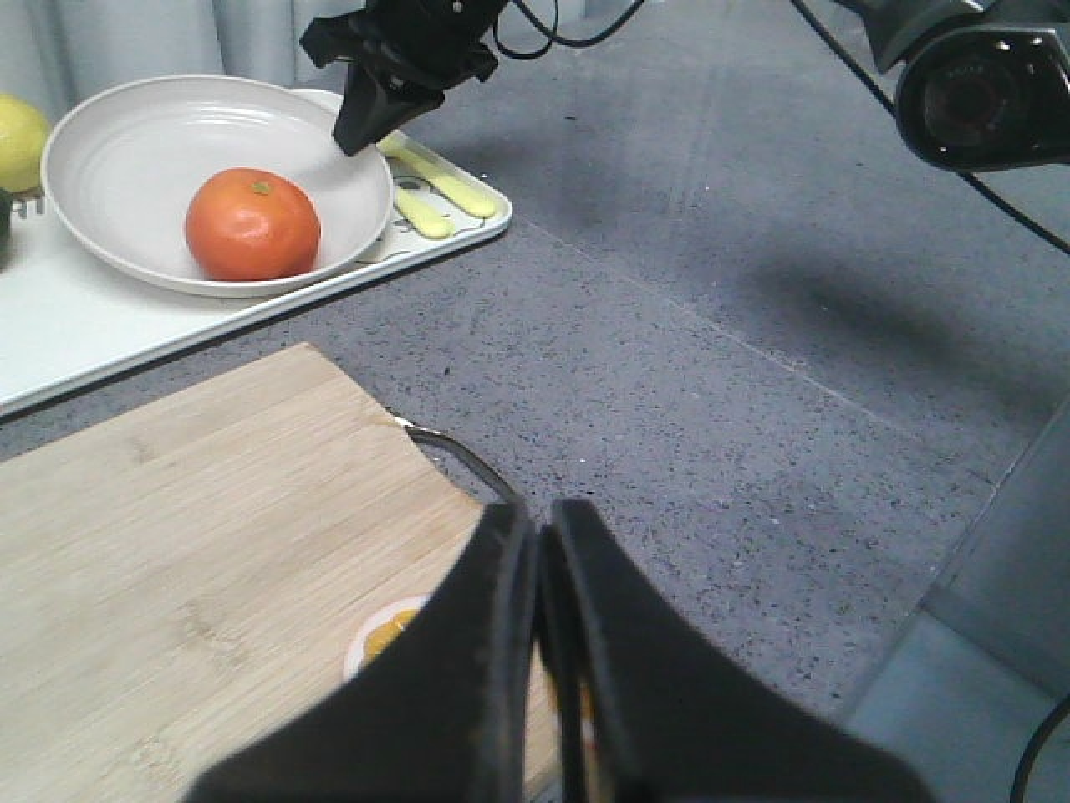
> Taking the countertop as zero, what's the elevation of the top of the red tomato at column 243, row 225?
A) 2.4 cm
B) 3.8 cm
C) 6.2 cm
C) 6.2 cm
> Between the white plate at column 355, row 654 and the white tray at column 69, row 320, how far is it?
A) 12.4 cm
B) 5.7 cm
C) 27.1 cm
C) 27.1 cm
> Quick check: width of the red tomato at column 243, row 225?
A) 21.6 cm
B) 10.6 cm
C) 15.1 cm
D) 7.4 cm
D) 7.4 cm
